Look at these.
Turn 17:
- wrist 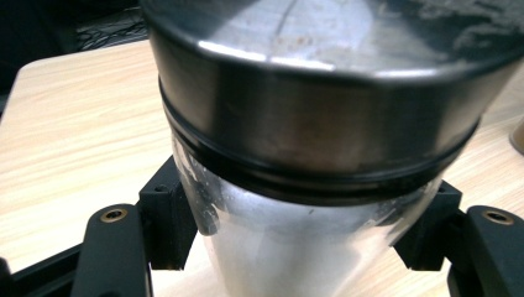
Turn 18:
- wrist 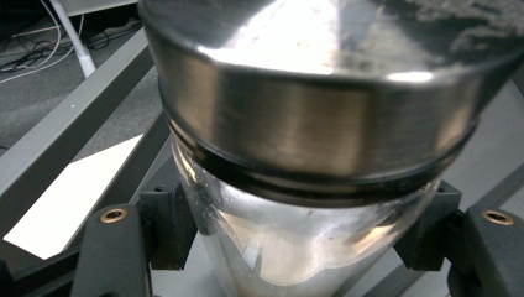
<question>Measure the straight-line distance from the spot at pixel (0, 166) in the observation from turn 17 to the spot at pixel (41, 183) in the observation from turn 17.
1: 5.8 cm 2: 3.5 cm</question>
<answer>1</answer>
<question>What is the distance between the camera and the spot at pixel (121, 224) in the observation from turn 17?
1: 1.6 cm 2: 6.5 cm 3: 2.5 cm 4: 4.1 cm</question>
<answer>2</answer>
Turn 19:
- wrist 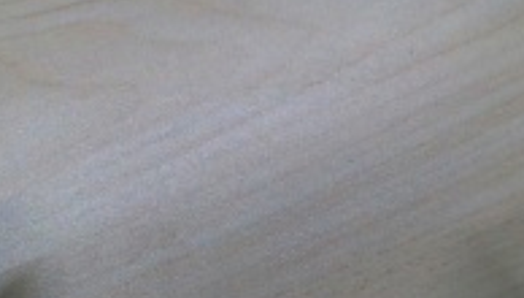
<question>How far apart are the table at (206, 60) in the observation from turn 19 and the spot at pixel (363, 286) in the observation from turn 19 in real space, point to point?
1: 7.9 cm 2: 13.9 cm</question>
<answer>1</answer>
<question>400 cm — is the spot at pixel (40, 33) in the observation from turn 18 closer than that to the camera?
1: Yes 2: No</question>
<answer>1</answer>
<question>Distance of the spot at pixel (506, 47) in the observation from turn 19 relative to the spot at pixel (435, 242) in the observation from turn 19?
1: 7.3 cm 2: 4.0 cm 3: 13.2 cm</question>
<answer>1</answer>
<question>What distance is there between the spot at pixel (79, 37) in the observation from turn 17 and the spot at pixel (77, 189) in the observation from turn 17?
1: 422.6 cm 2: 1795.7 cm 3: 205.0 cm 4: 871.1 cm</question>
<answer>3</answer>
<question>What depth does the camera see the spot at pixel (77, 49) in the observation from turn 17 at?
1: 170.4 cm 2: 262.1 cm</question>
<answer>1</answer>
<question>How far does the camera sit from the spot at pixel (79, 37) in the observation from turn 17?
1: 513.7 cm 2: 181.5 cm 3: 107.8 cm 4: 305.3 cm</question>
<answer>2</answer>
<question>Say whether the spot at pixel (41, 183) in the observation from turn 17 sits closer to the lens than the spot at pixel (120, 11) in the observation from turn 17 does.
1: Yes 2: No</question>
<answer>1</answer>
